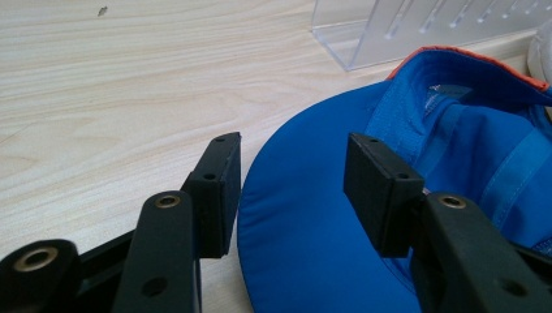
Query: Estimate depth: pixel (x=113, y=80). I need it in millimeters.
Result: 196 mm
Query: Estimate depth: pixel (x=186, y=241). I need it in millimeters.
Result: 60 mm
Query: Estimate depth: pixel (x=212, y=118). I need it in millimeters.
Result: 189 mm
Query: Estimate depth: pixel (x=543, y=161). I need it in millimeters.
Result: 143 mm
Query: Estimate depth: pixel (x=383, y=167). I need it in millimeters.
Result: 83 mm
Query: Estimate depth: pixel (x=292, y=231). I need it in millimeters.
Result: 135 mm
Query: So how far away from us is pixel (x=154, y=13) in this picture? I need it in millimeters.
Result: 248 mm
